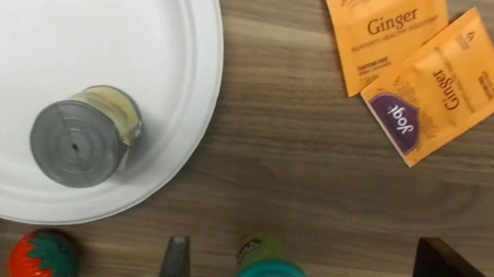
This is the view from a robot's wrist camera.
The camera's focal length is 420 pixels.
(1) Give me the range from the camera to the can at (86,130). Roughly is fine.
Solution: approximately 21 centimeters
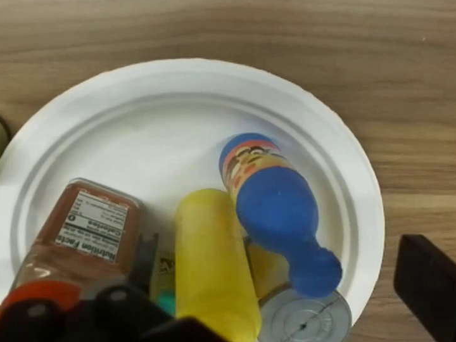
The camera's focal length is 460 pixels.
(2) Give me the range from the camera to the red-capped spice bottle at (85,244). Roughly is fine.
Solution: approximately 20 centimeters
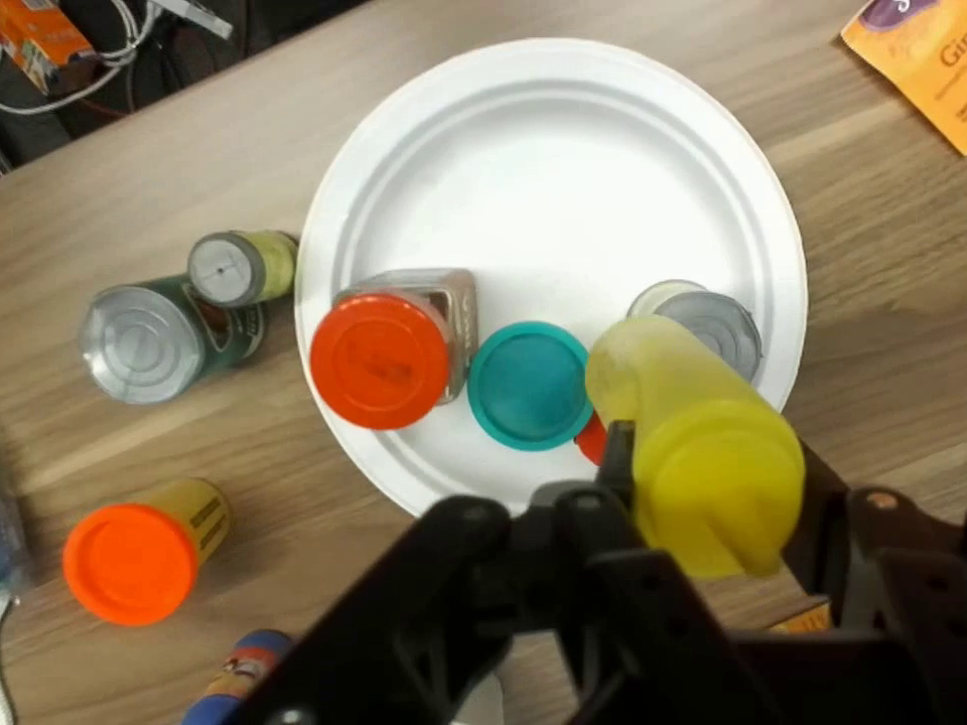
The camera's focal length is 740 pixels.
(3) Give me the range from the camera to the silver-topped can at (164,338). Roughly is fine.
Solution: approximately 27 centimeters
